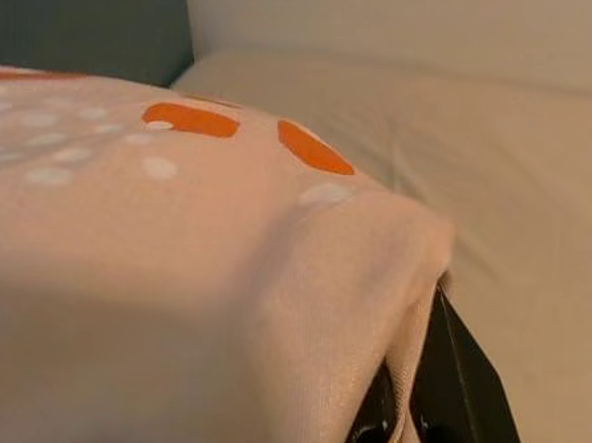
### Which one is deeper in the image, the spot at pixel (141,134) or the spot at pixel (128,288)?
spot at pixel (141,134)

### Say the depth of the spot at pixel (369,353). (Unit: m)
0.069

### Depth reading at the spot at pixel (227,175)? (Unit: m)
0.092

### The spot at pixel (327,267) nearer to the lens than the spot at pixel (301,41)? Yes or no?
Yes.

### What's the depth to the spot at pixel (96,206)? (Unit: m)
0.085

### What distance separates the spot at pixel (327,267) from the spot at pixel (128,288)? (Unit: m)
0.027

